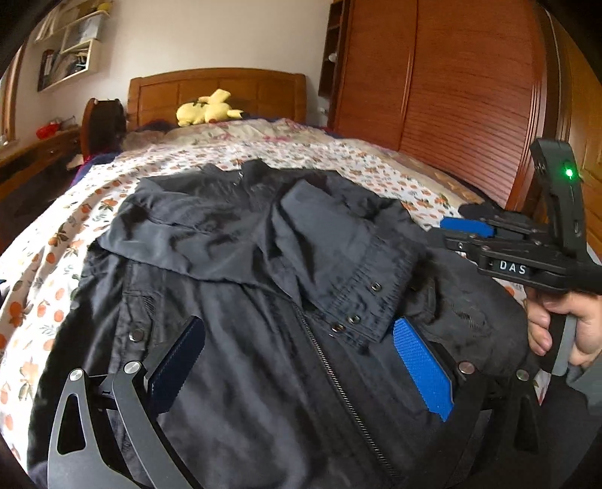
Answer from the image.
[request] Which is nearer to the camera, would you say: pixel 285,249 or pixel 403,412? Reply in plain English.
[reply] Depth-wise, of pixel 285,249 and pixel 403,412, the nearer is pixel 403,412.
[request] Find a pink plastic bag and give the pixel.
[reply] I can't see the pink plastic bag here.
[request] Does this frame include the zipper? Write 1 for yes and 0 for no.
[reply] 1
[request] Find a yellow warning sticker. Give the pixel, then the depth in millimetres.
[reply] I can't see the yellow warning sticker here.
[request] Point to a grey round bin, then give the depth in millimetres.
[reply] I don't see the grey round bin anywhere in the frame.
